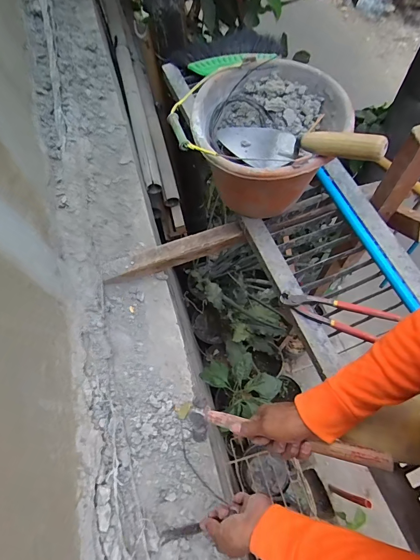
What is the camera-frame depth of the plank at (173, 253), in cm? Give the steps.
Edges: (104, 277), (242, 231)
Physical size across the line of sight ≈ 33.4 cm
Apparent size = √((242 − 104)² + (277 − 231)²) = 145 px
Focal length ≈ 340 px
Depth = focal length × physical size / apparent size = 340 × 33.4 / 145 = 78.3 cm
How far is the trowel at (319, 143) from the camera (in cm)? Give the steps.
Edges: (219, 142), (385, 152)
Physical size across the line of sight ≈ 28.3 cm
Apparent size = √((385 − 219)² + (152 − 142)²) = 166 px
Depth = focal length × physical size / apparent size = 340 × 28.3 / 166 = 58.0 cm
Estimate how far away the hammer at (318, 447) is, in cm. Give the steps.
Edges: (183, 411), (394, 464)
Physical size across the line of sight ≈ 33.4 cm
Apparent size = √((394 − 183)² + (464 − 411)²) = 218 px
Depth = focal length × physical size / apparent size = 340 × 33.4 / 218 = 52.1 cm
